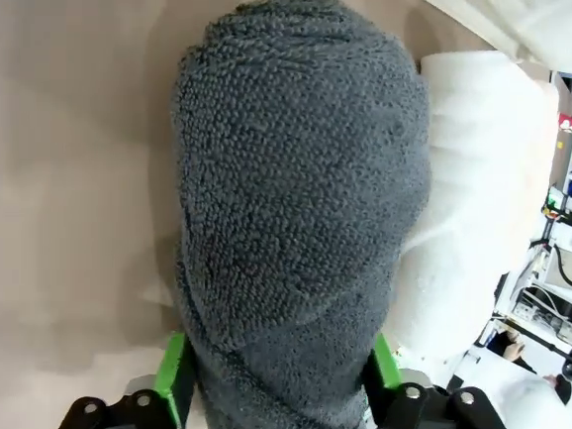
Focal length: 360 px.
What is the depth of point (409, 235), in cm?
22.5
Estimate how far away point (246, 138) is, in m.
0.075
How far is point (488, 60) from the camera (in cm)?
14.6
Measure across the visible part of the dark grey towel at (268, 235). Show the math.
Real size: about 6.1 cm
Edges: (181, 238), (408, 232)
Size in pixels = sqrt((408 - 181)^2 + (238 - 232)^2) = 227 px
